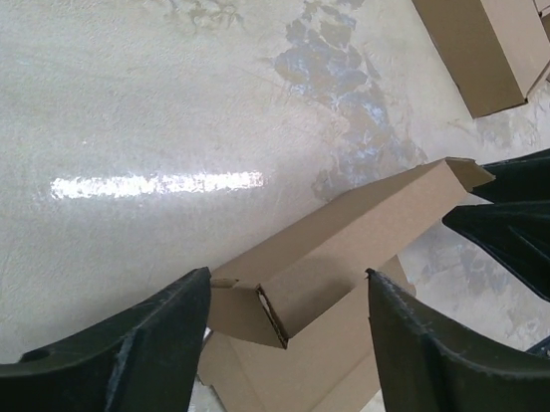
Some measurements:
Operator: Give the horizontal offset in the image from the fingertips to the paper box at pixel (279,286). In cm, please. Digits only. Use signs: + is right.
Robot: -0.3
